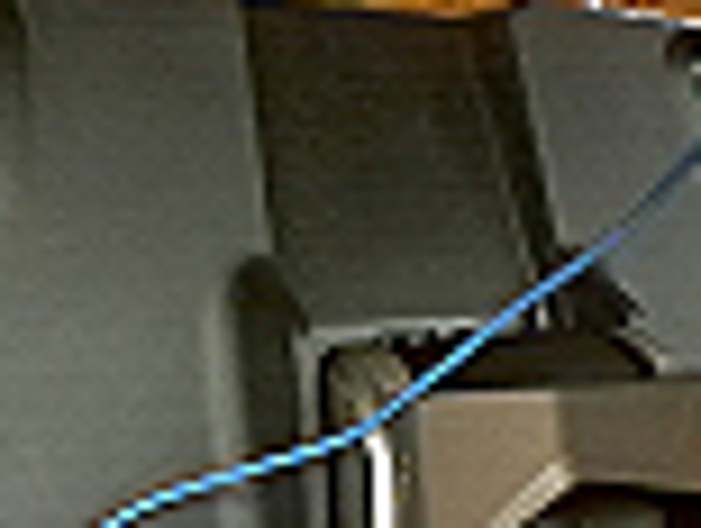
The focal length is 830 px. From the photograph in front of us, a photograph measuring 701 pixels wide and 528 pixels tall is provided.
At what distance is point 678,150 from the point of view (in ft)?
1.939

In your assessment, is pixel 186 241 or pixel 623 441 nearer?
pixel 623 441

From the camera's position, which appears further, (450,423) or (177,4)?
(177,4)

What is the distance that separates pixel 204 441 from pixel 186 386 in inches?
1.15

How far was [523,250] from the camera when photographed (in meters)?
0.547

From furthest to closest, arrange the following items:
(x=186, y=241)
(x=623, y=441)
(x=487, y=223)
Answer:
(x=487, y=223) > (x=186, y=241) > (x=623, y=441)

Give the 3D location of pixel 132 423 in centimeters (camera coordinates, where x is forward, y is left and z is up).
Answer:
(40.5, 10.8, -7.9)

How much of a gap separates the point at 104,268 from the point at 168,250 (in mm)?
34

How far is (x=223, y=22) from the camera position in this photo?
18.87 inches

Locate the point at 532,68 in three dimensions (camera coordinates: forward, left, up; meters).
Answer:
(0.563, -0.122, 0.132)

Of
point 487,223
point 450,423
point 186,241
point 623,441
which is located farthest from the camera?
point 487,223

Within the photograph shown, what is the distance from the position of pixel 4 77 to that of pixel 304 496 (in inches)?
10.54

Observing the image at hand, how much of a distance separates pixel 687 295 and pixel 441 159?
19.1cm

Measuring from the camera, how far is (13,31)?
43.6cm

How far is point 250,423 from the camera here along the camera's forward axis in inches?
15.96

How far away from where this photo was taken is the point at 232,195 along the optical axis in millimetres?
455

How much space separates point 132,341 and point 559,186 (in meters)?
0.295

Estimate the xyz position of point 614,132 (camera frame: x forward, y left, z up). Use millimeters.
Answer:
(575, -181, 91)

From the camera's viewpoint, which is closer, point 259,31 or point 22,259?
point 22,259

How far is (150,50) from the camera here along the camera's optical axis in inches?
18.26

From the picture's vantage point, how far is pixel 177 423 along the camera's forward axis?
0.410 m

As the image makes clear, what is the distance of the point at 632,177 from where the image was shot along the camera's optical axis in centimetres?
57.1

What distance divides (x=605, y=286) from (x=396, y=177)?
147 millimetres
